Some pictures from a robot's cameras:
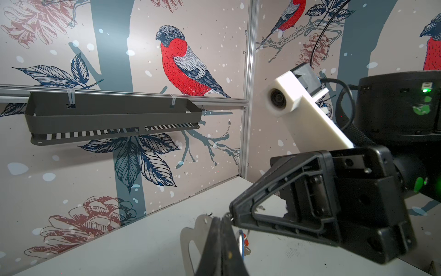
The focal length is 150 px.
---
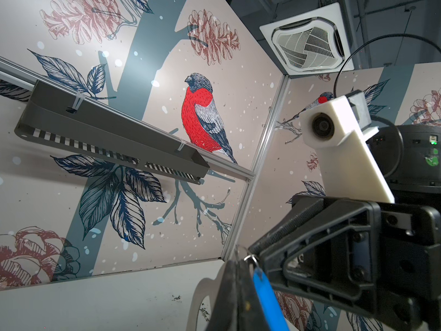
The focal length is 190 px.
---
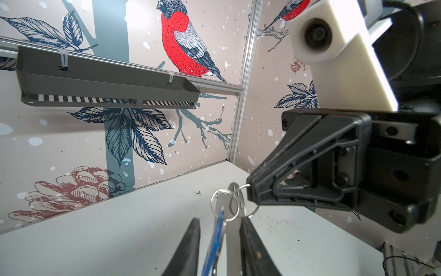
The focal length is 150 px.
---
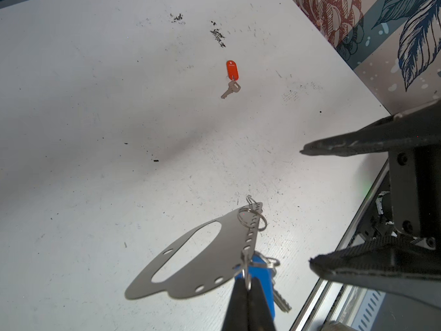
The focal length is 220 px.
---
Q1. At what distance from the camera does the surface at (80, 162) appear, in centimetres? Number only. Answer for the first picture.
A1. 47.3

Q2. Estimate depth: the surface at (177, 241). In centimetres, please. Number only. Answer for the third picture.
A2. 43.4

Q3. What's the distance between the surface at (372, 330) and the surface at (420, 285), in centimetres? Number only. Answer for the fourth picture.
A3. 45.3

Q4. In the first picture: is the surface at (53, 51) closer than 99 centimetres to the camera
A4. Yep

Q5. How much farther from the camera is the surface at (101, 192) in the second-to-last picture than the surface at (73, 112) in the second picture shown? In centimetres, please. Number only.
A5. 10.3

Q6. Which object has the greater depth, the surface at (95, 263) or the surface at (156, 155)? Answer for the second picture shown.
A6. surface at (95, 263)

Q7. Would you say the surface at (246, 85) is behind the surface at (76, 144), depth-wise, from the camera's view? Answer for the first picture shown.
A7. Yep

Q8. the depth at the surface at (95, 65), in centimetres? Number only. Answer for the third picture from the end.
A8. 49.0

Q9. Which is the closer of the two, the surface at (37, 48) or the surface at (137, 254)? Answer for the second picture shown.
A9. surface at (37, 48)

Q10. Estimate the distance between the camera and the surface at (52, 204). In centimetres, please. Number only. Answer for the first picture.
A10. 44.3

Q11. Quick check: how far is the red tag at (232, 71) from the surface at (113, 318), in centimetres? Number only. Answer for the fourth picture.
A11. 45.6

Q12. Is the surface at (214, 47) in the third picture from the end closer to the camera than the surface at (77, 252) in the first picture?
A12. Nope

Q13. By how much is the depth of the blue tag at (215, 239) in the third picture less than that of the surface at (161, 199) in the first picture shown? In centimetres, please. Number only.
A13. 57.3

